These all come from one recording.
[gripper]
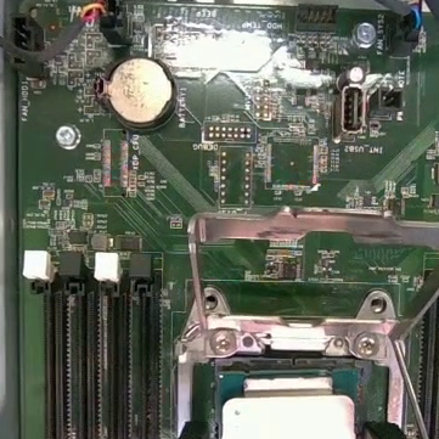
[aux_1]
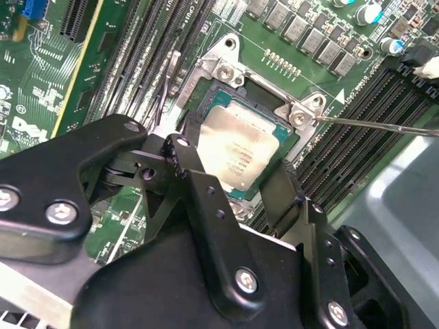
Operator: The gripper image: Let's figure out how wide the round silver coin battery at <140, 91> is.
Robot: approximately 0.9 inches
